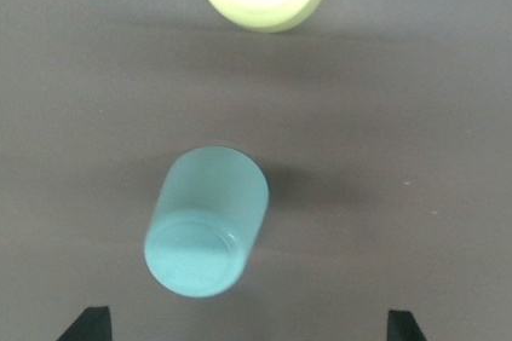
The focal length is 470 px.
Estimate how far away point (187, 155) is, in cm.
32.0
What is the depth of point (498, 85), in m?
0.308
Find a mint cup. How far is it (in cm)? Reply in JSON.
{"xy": [203, 220], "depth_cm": 24.8}
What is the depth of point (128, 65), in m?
0.305
